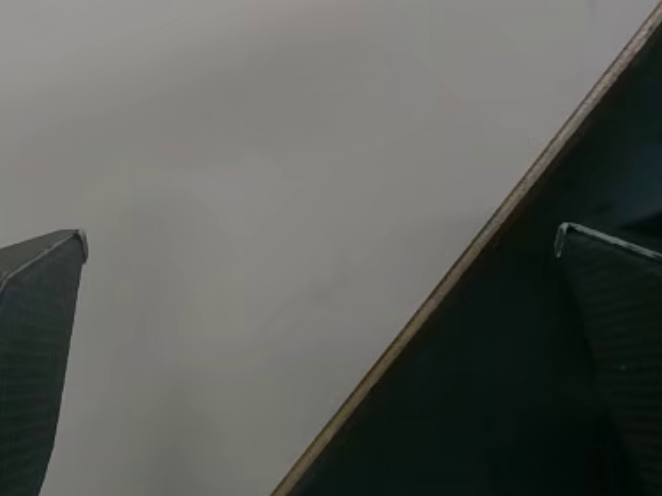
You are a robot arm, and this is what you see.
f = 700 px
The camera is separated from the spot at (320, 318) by 0.121 m.
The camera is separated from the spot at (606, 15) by 0.141 m.
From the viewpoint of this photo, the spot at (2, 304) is 0.067 m away.
